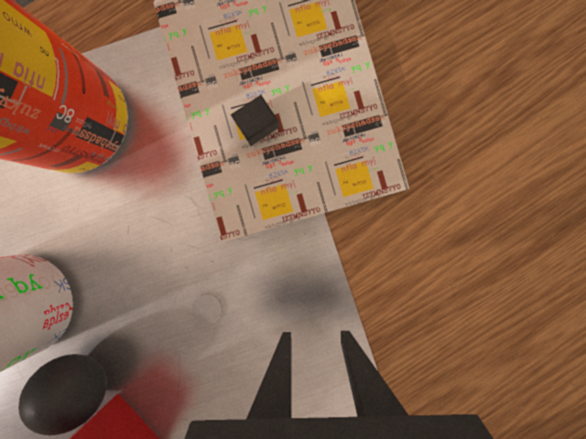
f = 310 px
**Question:** Let me know the depth of the book at pixel 306,95. (in cm) Return JSON.
**Answer:** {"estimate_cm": 20.1}

**Question:** Work out how far the ball at pixel 62,394 is from the camera's viewpoint. (in cm) Return JSON.
**Answer:** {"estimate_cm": 17.1}

**Question:** please estimate depth for the block at pixel 255,120
(in cm) Return JSON.
**Answer:** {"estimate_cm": 18.5}

**Question:** What's the range from the camera to point 123,301? (in cm) Return JSON.
**Answer:** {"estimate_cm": 20.9}

**Question:** I'd like to know the distance between point 123,301 and the ball at pixel 62,394. (in cm) Return JSON.
**Answer:** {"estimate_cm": 5.8}

**Question:** Please report the distance between the lens and point 453,323. (in cm) Return JSON.
**Answer:** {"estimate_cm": 20.9}

**Question:** What's the distance to point 92,215 from the camera position? (in cm) Return JSON.
**Answer:** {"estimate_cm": 21.0}

